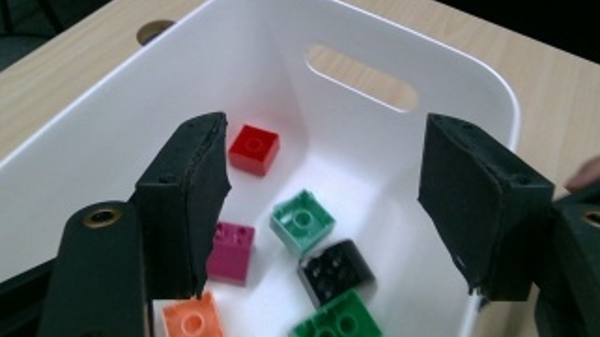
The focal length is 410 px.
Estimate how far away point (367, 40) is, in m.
0.251
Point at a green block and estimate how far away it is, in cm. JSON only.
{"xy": [342, 328], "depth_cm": 24.9}
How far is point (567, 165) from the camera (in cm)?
36.9
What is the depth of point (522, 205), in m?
0.072
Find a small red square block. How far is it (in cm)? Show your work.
Pixel: (257, 143)
Edges: (234, 142), (274, 157)
Apparent size = √((274 − 234)² + (157 − 142)²) = 43 px
Real size ≈ 3.4 cm
Distance = focal length × real size ÷ apparent size = 410 × 3.4 ÷ 43 = 32.4 cm
